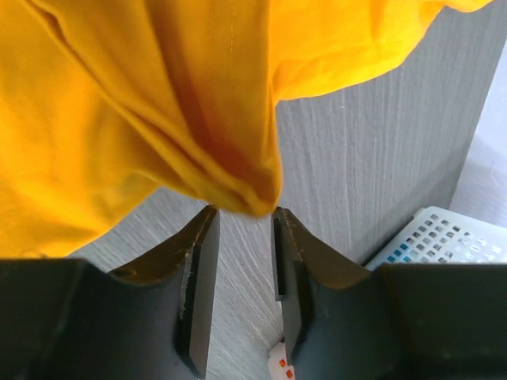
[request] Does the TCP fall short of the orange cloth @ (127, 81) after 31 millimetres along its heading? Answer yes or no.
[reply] No.
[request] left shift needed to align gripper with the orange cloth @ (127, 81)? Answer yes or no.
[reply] Yes.
